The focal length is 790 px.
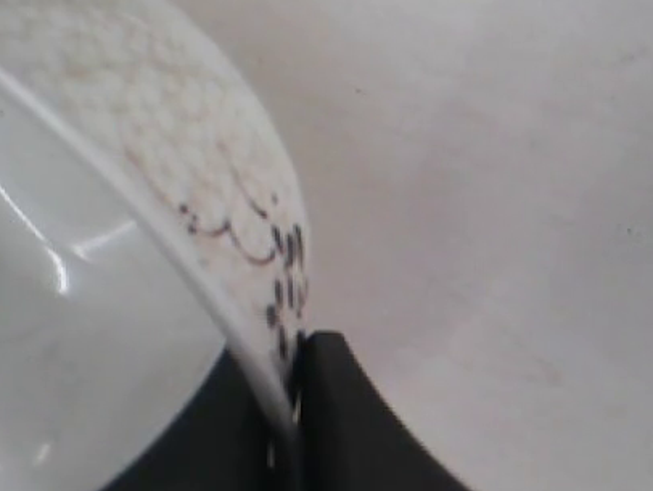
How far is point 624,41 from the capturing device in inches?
5.93

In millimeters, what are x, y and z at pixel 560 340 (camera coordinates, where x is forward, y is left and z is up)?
(173, -49, -20)

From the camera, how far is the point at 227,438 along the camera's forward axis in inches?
3.33

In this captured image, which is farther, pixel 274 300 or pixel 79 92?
pixel 274 300

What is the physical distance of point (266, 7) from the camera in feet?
0.53

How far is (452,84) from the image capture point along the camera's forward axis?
0.513 ft

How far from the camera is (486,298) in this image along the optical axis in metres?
0.17

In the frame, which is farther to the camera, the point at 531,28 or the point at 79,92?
the point at 531,28

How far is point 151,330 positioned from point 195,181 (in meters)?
0.08

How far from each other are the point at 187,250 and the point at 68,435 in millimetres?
88

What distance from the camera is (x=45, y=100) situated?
8.0 centimetres

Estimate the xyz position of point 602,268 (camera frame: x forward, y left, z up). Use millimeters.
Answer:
(166, -55, -4)

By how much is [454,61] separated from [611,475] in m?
0.10

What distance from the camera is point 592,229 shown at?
164mm

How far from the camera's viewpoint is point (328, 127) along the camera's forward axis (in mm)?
167

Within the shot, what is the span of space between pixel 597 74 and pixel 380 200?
0.158ft

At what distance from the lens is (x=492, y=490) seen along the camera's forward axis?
18.9 cm

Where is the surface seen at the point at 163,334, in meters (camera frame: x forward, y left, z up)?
(0.164, 0.034, -0.018)

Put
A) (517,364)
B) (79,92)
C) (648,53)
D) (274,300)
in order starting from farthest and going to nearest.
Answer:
(517,364) → (648,53) → (274,300) → (79,92)

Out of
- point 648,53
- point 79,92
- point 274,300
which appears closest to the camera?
point 79,92

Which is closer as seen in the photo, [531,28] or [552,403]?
[531,28]

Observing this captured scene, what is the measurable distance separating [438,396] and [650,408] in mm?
43

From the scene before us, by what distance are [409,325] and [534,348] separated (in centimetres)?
2.6
